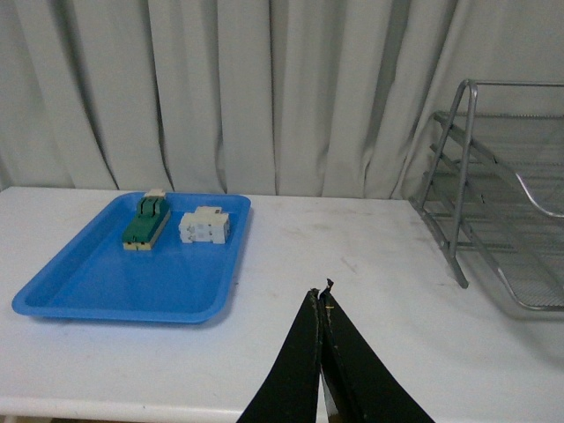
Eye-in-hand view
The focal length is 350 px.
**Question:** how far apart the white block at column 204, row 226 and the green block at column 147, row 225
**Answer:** That's roughly 10.0 cm.

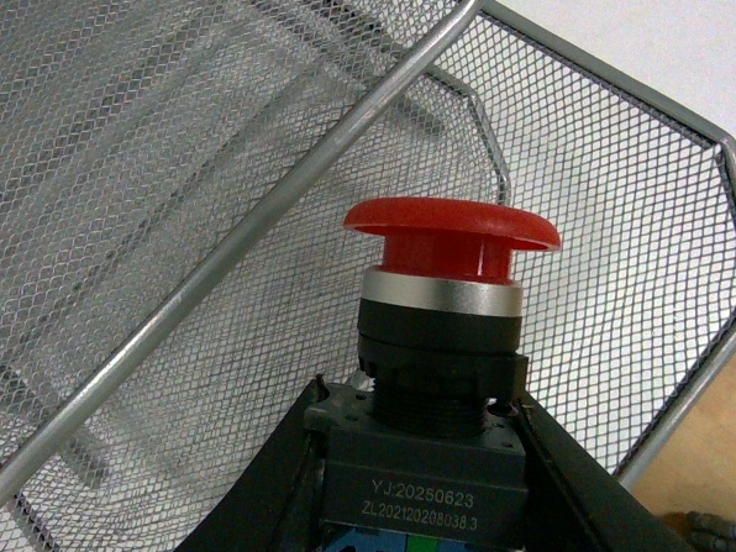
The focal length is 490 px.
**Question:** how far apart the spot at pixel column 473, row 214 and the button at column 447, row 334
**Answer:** That's roughly 1.9 cm.

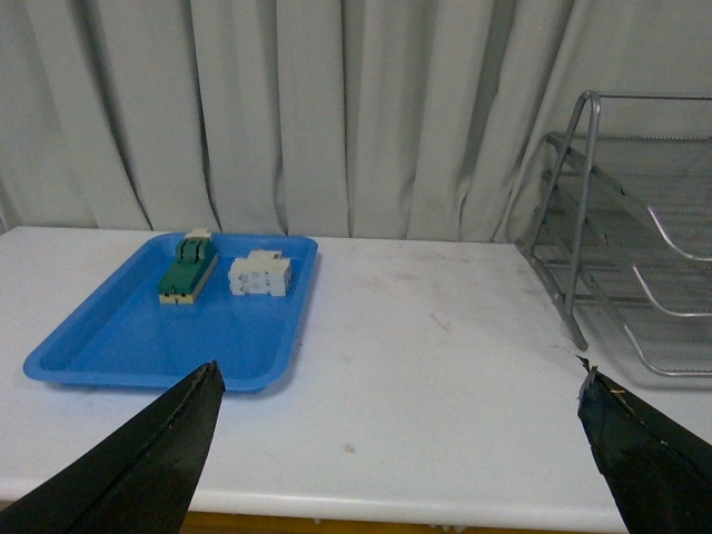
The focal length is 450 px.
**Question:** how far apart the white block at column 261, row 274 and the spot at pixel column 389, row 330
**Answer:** That's roughly 18.6 cm.

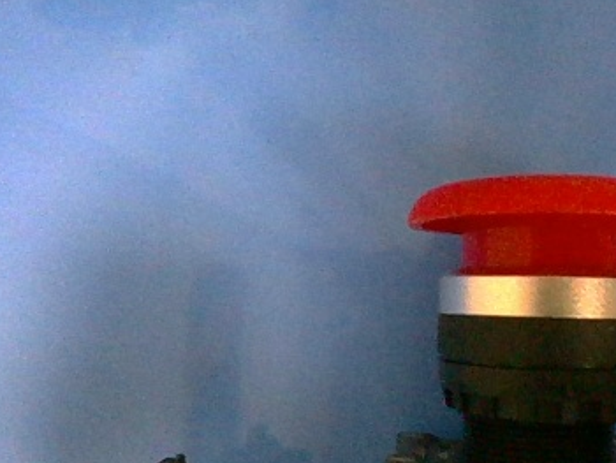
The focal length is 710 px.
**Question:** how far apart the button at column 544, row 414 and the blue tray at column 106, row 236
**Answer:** That's roughly 8.7 cm.

